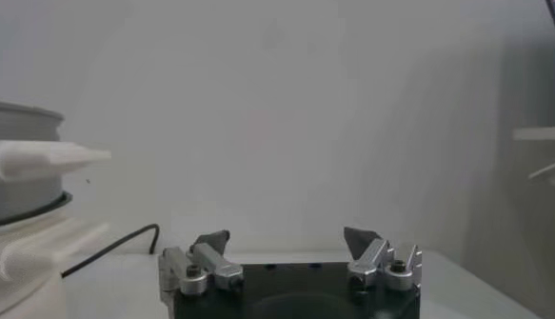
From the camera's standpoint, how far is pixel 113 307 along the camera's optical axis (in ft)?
1.22

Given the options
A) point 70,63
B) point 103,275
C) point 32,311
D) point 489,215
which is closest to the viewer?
point 32,311

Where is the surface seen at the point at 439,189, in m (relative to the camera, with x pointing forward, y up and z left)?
(0.585, -0.057, -0.304)

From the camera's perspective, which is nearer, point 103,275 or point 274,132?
point 103,275

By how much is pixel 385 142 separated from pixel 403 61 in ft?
0.49

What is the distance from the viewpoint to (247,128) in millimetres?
555

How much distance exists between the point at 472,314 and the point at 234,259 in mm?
346

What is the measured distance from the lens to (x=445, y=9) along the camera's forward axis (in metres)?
0.57

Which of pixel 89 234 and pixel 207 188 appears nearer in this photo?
pixel 89 234

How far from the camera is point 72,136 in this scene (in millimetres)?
545

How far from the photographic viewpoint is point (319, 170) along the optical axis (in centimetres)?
56.7

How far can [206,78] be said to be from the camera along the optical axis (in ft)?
1.79

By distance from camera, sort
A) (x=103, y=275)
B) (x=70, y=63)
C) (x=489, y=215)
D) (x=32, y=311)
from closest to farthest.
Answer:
(x=32, y=311) < (x=103, y=275) < (x=70, y=63) < (x=489, y=215)

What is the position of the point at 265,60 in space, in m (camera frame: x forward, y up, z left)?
(0.549, 0.171, 0.022)

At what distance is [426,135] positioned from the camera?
0.58m

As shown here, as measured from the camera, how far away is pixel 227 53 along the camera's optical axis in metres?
0.55

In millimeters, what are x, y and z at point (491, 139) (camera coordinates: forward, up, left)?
(587, 38, -405)

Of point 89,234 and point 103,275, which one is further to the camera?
point 103,275

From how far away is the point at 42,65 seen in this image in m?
0.54

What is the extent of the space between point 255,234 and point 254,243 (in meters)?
0.02

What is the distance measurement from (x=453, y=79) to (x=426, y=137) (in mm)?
117

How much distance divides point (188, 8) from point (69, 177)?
35.5cm

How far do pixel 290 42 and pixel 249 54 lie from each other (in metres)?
0.07
